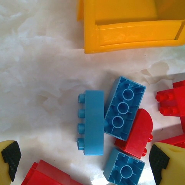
Question: Please say distance from gripper finger tip until the blue brick near x=91, y=122. Answer in m.
Answer: about 0.055 meters

